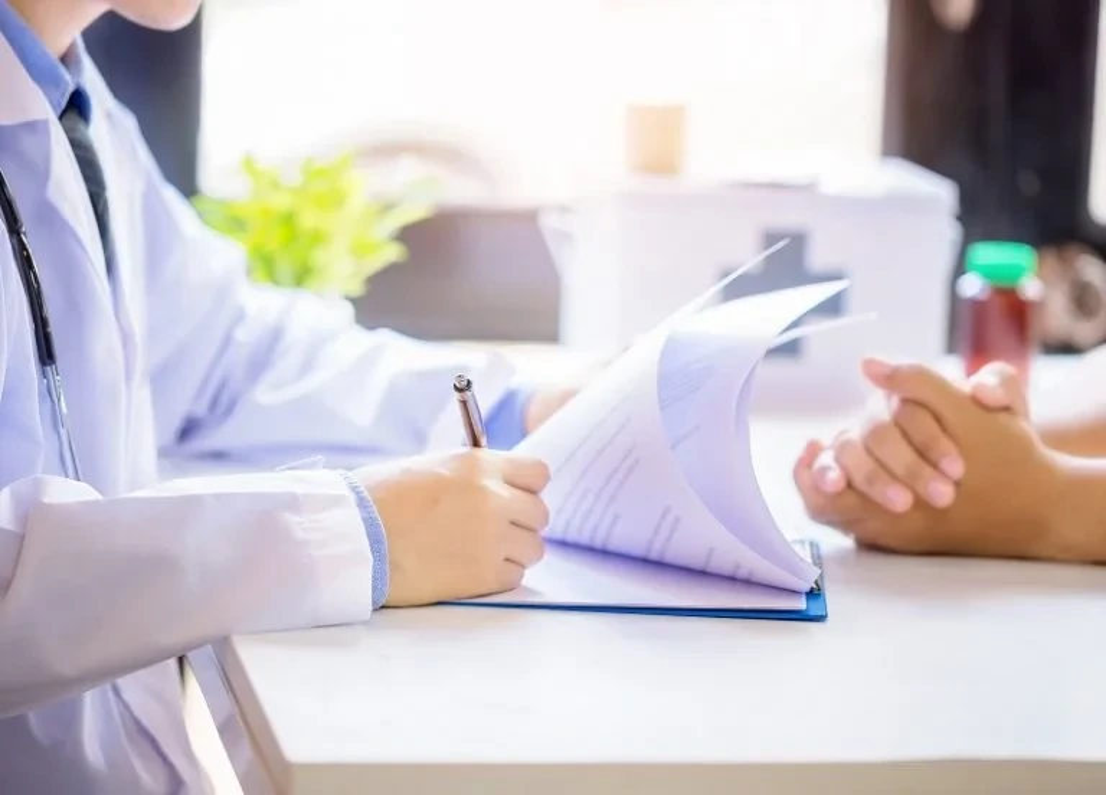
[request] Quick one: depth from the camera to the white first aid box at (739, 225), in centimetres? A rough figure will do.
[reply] about 220 centimetres
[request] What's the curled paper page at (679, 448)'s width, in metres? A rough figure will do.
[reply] about 0.18 metres
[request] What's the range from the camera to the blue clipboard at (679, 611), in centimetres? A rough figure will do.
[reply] about 144 centimetres
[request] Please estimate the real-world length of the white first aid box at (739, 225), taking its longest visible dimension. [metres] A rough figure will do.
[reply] about 0.35 metres
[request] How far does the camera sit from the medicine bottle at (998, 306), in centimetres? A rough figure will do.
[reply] about 210 centimetres
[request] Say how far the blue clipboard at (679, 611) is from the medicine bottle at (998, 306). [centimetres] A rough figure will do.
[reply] about 75 centimetres
